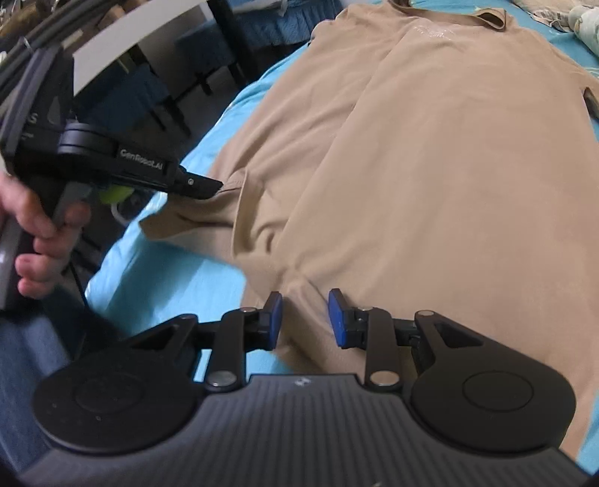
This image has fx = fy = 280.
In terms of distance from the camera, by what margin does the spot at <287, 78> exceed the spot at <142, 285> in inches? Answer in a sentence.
Subtracting the depth of the spot at <142, 285> from that of the spot at <287, 78> gives 3.6 inches.
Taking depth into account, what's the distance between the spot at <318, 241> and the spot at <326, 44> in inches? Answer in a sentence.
The spot at <318, 241> and the spot at <326, 44> are 14.2 inches apart.
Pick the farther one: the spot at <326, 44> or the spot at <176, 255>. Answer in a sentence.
Of the pair the spot at <326, 44> and the spot at <176, 255>, the one farther out is the spot at <326, 44>.
